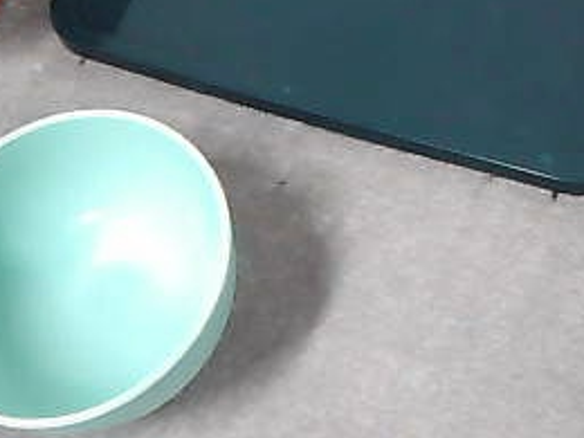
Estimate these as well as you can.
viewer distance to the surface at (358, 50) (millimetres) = 419
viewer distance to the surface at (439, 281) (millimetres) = 367
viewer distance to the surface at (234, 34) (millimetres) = 438
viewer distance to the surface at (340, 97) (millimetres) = 409
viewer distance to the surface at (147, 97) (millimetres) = 438
